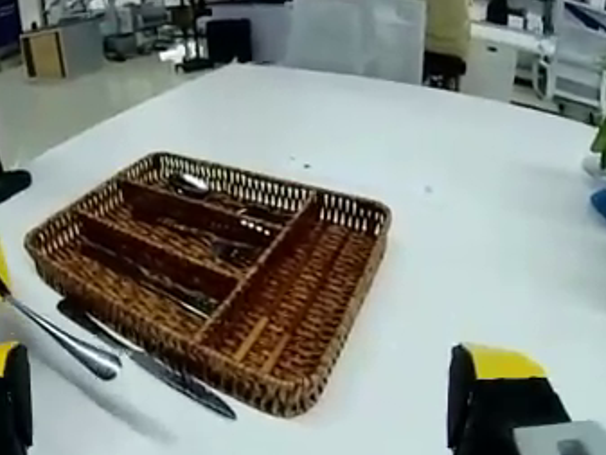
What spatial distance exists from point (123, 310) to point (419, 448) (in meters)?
0.270

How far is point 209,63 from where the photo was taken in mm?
4188

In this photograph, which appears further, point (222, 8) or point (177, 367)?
point (222, 8)

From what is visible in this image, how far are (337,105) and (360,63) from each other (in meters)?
0.354

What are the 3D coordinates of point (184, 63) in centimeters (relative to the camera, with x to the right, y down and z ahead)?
(-137.7, -196.3, 409.8)

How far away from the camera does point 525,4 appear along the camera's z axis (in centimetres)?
383.4

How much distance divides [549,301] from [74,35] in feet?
17.968

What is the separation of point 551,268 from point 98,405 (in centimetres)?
51.7

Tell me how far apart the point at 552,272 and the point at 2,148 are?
345.3cm

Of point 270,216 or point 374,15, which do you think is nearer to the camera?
point 270,216

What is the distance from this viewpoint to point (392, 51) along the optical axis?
3.515 ft

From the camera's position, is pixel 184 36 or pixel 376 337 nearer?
pixel 376 337

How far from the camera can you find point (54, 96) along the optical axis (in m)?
3.494

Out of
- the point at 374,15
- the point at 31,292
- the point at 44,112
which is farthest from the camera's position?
the point at 44,112

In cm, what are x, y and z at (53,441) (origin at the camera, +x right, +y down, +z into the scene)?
(-18.8, 18.2, 22.3)

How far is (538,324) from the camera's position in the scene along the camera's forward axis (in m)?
0.346

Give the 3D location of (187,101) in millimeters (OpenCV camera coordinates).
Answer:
(-282, -315, 883)

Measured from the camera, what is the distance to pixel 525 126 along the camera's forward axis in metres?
0.810

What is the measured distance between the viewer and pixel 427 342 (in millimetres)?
338

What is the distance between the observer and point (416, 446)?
0.253 metres

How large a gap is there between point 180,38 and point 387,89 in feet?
15.732

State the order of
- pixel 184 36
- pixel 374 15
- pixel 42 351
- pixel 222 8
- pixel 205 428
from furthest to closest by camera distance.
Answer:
pixel 184 36 → pixel 222 8 → pixel 374 15 → pixel 42 351 → pixel 205 428

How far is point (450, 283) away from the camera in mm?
401
